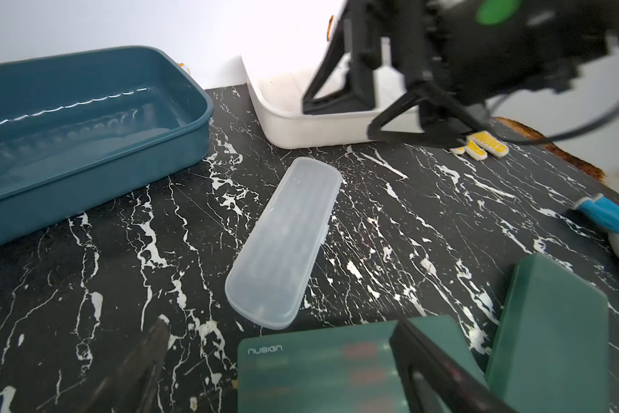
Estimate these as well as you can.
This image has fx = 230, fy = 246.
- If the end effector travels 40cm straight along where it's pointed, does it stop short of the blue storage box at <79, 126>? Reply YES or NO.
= NO
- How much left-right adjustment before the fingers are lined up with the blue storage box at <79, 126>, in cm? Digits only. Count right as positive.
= -30.5
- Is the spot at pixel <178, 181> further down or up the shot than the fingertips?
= up
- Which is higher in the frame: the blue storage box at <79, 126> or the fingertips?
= the blue storage box at <79, 126>
